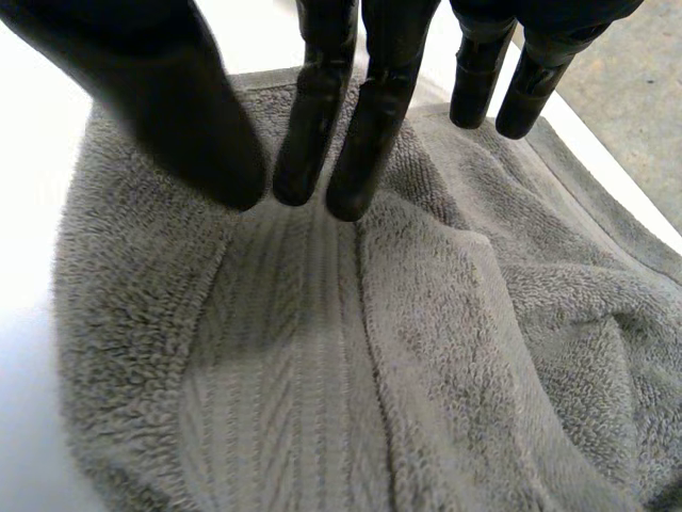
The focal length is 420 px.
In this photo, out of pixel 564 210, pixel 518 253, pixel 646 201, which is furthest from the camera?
pixel 646 201

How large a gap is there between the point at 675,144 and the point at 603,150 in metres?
0.088

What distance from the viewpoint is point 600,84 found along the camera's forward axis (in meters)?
0.681

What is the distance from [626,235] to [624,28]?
18.97 inches

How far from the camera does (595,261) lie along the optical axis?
0.244 meters

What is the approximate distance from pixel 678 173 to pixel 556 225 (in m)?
0.508

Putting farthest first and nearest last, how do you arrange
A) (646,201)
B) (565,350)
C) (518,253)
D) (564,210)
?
(646,201) → (564,210) → (518,253) → (565,350)

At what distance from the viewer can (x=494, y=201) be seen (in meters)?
0.263

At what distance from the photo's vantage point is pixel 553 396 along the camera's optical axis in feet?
0.507

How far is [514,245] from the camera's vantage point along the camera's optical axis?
0.244m

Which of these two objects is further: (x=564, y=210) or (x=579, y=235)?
(x=564, y=210)

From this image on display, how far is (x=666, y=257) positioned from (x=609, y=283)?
0.223 metres

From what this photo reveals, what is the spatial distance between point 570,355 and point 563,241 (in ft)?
0.329

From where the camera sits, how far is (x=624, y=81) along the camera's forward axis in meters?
0.653

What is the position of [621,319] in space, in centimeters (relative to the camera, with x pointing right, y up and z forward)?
(13.4, -3.2, 19.6)

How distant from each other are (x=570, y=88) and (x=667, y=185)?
0.230 meters

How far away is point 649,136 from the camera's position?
0.627m

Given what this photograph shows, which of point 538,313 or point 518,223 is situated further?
point 518,223

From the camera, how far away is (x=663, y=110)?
0.614m

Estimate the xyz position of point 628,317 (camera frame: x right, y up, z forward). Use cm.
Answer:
(13.8, -3.1, 19.7)

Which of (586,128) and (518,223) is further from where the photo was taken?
(586,128)

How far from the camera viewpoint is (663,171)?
0.614 meters

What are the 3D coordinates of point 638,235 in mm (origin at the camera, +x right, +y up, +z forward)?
(270, 16, 372)
